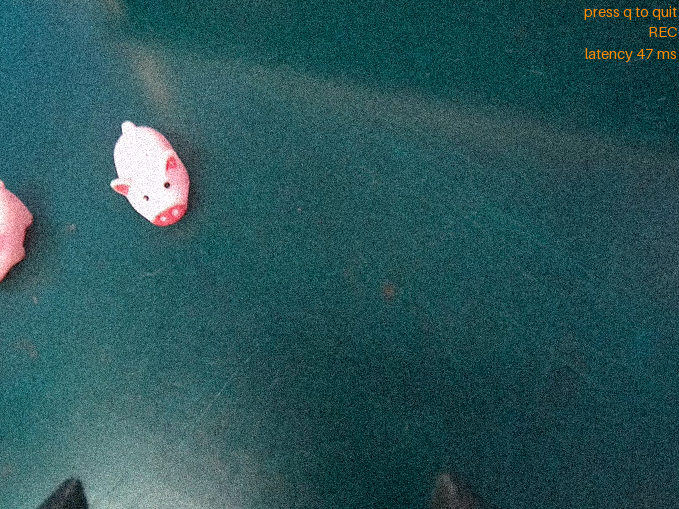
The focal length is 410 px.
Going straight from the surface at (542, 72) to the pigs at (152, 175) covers 187mm.
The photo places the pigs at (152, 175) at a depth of 177mm.
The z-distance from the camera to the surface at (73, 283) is 187mm.
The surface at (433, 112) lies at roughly 214mm from the camera.
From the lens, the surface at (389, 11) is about 236mm away.
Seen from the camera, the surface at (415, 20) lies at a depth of 233mm.
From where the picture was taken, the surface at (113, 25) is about 242mm away.
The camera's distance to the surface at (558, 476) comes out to 163mm.
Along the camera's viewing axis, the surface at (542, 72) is 219mm out.
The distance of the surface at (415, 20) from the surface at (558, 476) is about 205mm.
